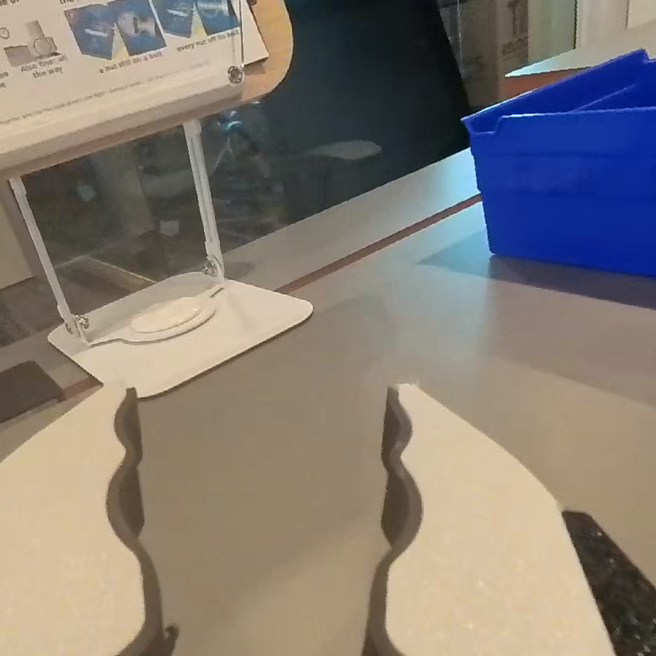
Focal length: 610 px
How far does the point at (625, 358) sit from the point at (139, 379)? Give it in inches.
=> Roughly 12 in in a straight line.
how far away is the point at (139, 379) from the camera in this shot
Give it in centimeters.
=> That's 43 cm.
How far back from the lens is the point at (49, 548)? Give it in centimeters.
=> 8 cm from the camera.
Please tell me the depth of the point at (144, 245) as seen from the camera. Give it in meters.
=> Looks like 3.68 m.
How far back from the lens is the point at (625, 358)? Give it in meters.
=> Roughly 0.35 m from the viewpoint.
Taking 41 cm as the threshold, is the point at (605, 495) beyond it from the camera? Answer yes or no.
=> no
